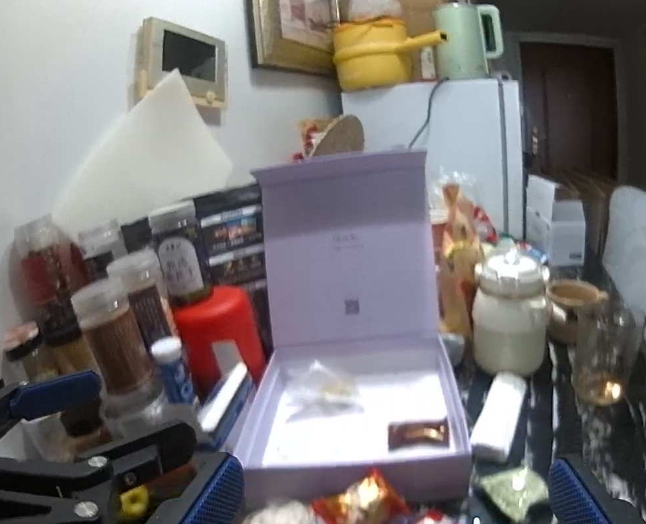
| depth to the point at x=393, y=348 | 51.4 cm. |
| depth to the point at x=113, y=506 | 9.4 cm. |
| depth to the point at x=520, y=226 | 105.8 cm. |
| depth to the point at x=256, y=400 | 43.6 cm. |
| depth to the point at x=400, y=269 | 51.7 cm. |
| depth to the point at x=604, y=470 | 28.9 cm. |
